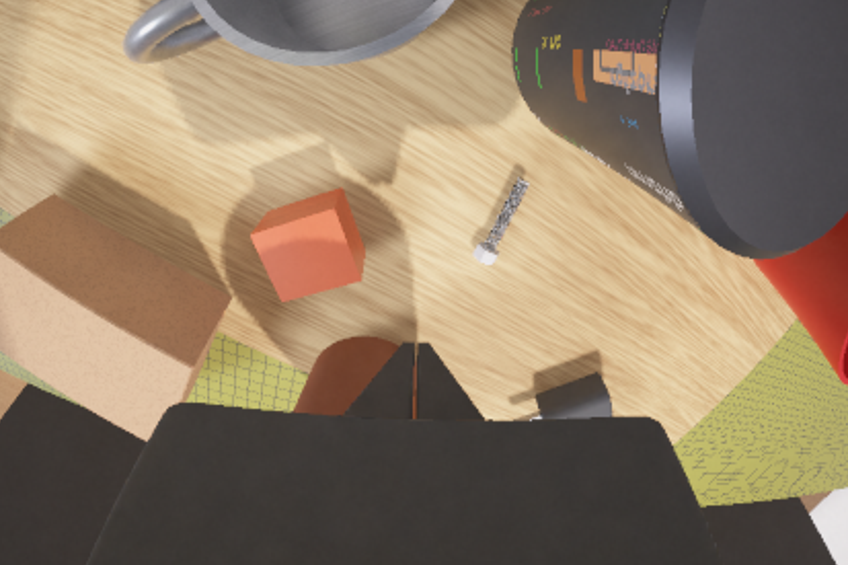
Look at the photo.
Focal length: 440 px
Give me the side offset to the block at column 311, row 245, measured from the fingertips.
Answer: Looks like 40 millimeters to the left.
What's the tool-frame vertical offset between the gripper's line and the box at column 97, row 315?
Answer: Target offset 13 millimeters up.
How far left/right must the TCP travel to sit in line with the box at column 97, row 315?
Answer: My estimate is 124 millimeters to the left.
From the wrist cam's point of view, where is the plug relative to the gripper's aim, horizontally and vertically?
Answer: Move 84 millimeters to the right and 69 millimeters down.
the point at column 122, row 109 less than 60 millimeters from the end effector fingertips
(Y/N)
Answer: N
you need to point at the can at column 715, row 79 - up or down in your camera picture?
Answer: Up from the camera's view.
